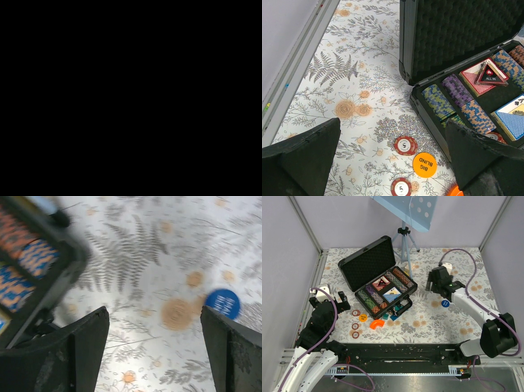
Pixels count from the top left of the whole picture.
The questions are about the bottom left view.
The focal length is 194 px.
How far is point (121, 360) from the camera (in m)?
0.284
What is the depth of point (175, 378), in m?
0.280
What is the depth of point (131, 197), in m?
0.264
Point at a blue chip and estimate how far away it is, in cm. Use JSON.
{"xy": [222, 304], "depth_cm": 26.1}
